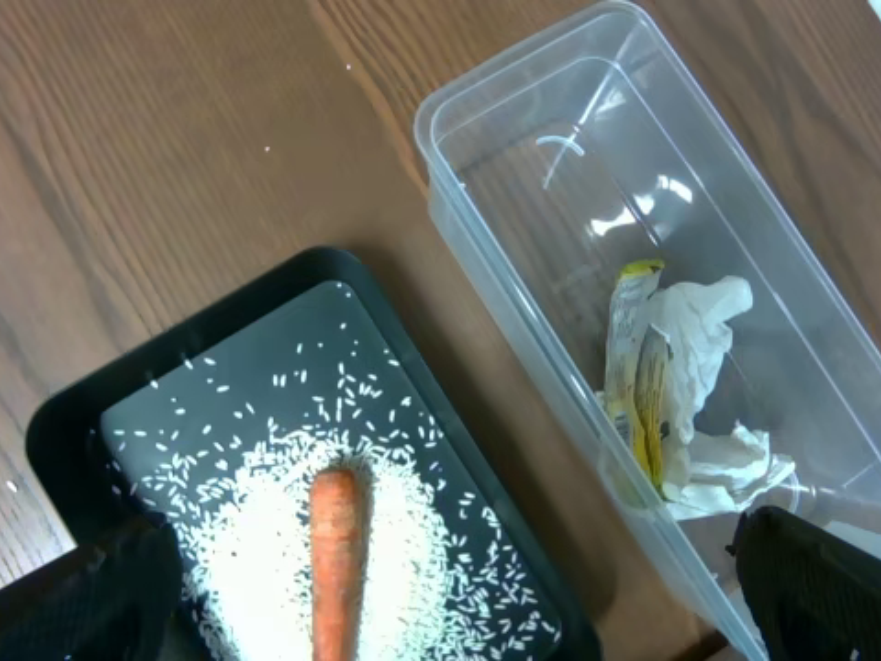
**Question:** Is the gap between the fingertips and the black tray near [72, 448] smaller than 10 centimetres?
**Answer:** no

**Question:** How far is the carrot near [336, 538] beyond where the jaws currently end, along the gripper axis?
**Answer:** That'd be 16.1 centimetres.

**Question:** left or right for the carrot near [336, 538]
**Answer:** For the carrot near [336, 538], it's left.

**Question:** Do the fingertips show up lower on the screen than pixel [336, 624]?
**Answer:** No.

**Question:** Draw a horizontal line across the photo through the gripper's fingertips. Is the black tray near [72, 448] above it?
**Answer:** Yes.

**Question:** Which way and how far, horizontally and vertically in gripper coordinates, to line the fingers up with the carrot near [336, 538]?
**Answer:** Go 6.1 centimetres left and 16.2 centimetres down.

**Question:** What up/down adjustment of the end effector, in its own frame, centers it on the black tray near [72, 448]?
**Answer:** It's 12.2 centimetres down.

